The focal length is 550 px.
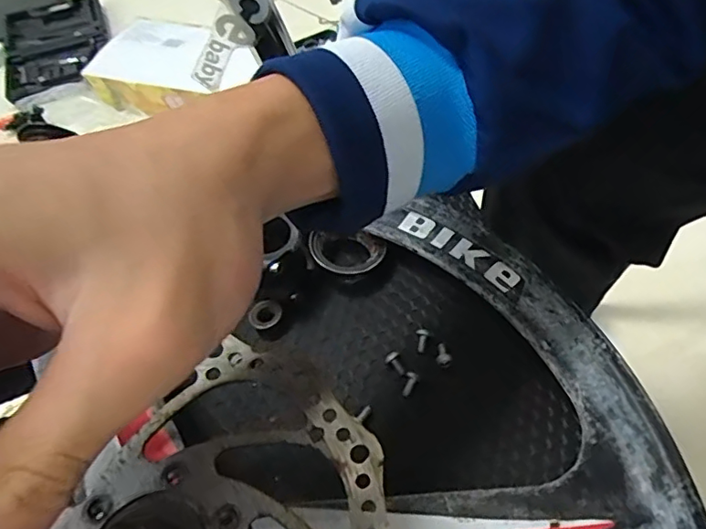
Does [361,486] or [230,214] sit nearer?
[230,214]

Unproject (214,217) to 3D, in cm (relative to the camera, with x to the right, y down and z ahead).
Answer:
(-3.3, -1.2, 13.8)

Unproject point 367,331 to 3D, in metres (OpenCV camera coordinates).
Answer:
(0.009, 0.036, 0.307)

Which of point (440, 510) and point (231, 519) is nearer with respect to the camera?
point (231, 519)

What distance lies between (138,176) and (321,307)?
0.194 meters

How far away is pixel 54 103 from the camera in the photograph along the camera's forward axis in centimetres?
113.8

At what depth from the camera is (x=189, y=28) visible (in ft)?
3.761

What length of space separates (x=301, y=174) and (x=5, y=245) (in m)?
0.077

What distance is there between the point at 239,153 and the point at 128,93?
1071 millimetres

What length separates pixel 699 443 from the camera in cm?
67.6

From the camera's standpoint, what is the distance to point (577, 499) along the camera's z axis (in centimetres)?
22.9

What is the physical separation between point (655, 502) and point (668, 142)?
9.11 inches

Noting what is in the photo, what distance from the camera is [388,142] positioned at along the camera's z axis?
0.182 meters

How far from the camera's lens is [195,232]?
13.2cm

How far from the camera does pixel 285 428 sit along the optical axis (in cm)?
21.3

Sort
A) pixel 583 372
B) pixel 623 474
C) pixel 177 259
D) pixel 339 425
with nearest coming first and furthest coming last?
pixel 177 259, pixel 339 425, pixel 623 474, pixel 583 372

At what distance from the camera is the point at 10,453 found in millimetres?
119

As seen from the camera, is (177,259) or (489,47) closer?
(177,259)

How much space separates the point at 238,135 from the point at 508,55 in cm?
10.6

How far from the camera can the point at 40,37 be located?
51.03 inches

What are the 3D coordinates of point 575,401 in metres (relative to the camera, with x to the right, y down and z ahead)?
(0.108, 0.066, 0.256)

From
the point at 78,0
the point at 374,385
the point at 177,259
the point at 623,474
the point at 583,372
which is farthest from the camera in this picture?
the point at 78,0

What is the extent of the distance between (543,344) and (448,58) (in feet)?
0.511
